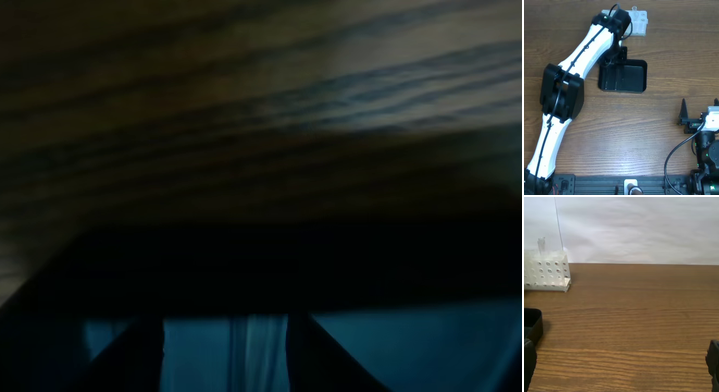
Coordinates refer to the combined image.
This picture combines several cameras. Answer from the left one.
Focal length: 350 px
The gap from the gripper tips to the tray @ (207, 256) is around 2.0 centimeters.
